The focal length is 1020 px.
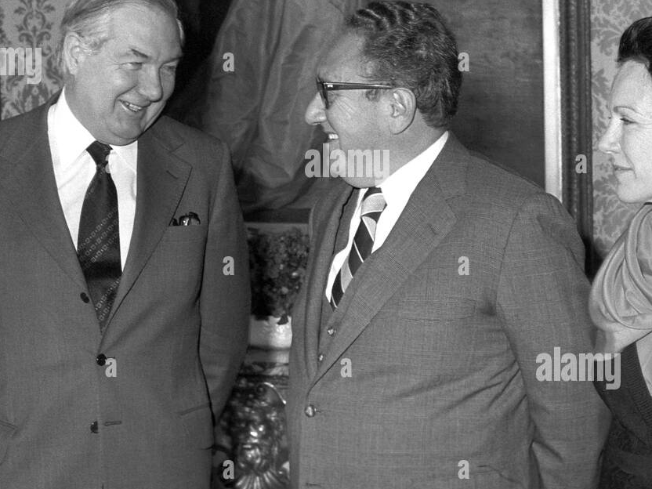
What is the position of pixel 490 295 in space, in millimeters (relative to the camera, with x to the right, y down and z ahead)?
(326, 100, 2011)

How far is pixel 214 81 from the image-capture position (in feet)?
15.2

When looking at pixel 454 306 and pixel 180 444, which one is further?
pixel 180 444

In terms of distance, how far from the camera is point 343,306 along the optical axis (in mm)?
2097

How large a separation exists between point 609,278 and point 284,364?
7.71 feet

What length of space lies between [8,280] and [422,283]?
97 centimetres

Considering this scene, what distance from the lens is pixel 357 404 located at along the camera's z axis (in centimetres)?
207

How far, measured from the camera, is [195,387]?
8.03 feet

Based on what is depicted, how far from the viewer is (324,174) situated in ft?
14.9

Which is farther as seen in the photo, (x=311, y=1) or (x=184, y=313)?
(x=311, y=1)

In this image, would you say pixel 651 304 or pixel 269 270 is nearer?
pixel 651 304

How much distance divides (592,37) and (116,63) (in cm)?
247

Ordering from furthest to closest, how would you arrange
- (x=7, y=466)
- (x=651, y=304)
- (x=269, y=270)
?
(x=269, y=270), (x=7, y=466), (x=651, y=304)

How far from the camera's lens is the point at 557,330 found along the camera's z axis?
197 cm

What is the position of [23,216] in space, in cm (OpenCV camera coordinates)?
(-68, -6, 231)

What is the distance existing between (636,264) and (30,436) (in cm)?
136

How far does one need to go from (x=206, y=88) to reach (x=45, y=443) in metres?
2.62

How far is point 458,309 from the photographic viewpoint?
6.62 feet

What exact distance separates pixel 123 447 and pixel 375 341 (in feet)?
2.19

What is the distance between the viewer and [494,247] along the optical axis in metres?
2.01

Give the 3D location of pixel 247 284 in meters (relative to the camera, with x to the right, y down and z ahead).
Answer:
(-0.20, 0.10, 2.64)

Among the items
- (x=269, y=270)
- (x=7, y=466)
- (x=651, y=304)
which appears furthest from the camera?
(x=269, y=270)

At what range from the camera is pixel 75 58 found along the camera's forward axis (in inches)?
92.4
